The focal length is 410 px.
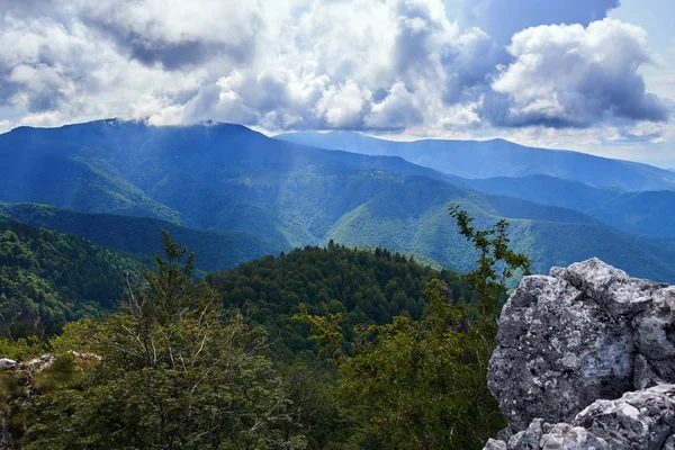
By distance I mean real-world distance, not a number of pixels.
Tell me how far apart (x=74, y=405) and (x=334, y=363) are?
904 cm

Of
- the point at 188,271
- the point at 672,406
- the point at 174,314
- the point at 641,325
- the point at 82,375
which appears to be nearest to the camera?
the point at 672,406

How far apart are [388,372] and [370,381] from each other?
930mm

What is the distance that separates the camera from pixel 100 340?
16.2m

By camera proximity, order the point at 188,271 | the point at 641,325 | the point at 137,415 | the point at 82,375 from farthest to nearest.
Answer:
the point at 188,271 > the point at 82,375 > the point at 137,415 > the point at 641,325

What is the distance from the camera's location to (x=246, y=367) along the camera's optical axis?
18.1m

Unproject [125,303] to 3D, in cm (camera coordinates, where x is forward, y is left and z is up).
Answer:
(1828, 946, -349)

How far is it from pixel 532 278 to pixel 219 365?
38.0ft

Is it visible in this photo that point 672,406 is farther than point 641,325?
No

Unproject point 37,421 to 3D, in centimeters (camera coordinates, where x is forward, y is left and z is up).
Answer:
(1377, 1008, -660)

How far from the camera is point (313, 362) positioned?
70188 mm

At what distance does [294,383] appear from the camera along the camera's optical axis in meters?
23.2

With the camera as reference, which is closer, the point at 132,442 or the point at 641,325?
the point at 641,325

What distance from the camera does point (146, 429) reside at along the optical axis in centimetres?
1198

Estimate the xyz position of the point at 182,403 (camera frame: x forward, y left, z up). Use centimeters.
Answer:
(1188, 449, -517)

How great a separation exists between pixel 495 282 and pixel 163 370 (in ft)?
37.4

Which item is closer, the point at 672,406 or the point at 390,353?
the point at 672,406

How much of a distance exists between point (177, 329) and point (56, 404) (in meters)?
4.59

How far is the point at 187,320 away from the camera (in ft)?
77.3

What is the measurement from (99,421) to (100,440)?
517mm

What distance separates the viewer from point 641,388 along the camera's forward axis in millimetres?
9266

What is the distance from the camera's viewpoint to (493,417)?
13.4 metres

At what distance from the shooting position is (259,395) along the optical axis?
16.0 meters
